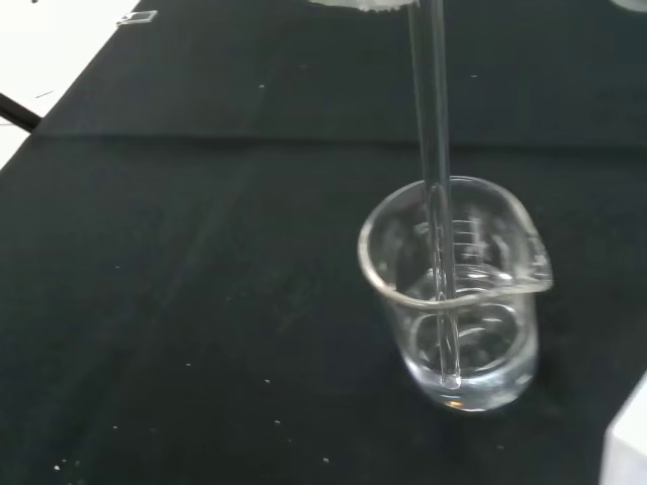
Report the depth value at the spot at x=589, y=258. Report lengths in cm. The spot at x=589, y=258 sits about 34 cm away.
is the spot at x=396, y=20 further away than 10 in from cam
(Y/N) Y.
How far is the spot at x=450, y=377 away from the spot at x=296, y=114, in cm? Estimated: 28 cm.
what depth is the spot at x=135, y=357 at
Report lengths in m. Looks like 0.38 m.
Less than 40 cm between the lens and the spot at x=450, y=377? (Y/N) Y.
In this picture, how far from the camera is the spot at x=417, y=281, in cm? 31 cm, roughly.
